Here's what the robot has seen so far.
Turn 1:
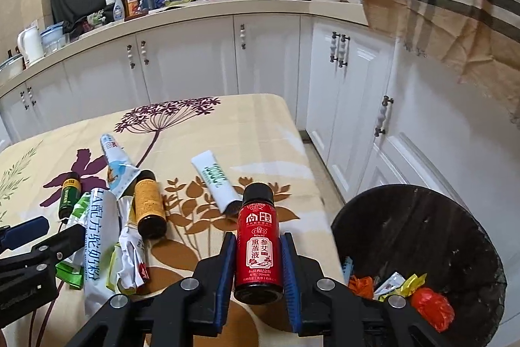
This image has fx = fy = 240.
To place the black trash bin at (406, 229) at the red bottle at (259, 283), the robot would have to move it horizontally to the left in the image.
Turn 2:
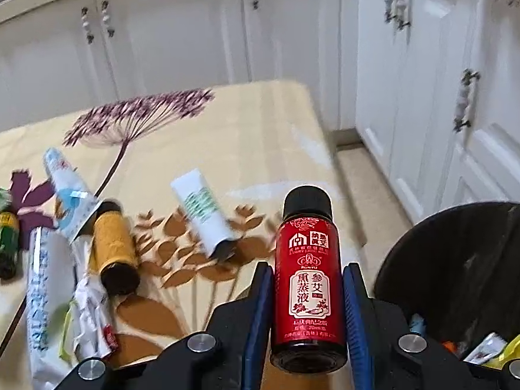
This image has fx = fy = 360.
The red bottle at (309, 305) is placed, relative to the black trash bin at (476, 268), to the left in this shot.
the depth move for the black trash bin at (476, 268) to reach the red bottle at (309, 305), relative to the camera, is closer
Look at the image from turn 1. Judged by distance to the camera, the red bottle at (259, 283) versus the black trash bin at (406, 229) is closer.
